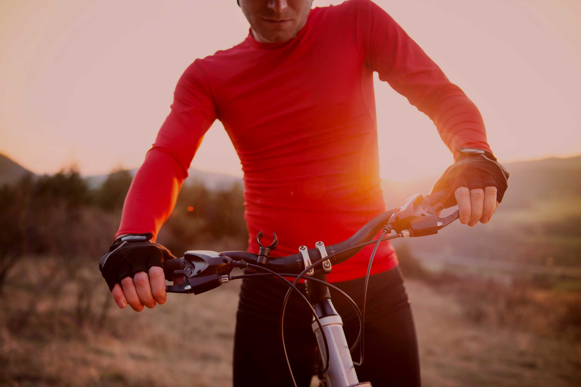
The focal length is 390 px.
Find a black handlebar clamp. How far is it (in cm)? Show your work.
Pixel: (265, 249)
Opposite edges: (261, 265), (273, 232)
Apparent size = √((273 - 261)² + (265 - 232)²) = 35 px
Actual size ≈ 7.3 cm
Distance = focal length × actual size / apparent size = 390 × 7.3 / 35 = 81.3 cm
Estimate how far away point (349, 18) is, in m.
1.185
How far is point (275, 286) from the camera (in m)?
1.146
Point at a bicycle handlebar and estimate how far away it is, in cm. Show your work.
Pixel: (224, 262)
Opposite edges: (168, 279), (456, 211)
Apparent size = √((456 - 168)² + (279 - 211)²) = 296 px
Actual size ≈ 60.5 cm
Distance = focal length × actual size / apparent size = 390 × 60.5 / 296 = 79.7 cm
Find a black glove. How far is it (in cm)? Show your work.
Pixel: (469, 177)
Opposite edges: (424, 197), (502, 166)
Apparent size = √((502 - 424)² + (197 - 166)²) = 84 px
Actual size ≈ 17.3 cm
Distance = focal length × actual size / apparent size = 390 × 17.3 / 84 = 80.3 cm
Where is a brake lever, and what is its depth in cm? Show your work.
Pixel: (419, 218)
Opposite edges: (389, 219), (458, 217)
Apparent size = √((458 - 389)² + (219 - 217)²) = 69 px
Actual size ≈ 14.2 cm
Distance = focal length × actual size / apparent size = 390 × 14.2 / 69 = 80.3 cm
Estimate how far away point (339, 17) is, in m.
1.196
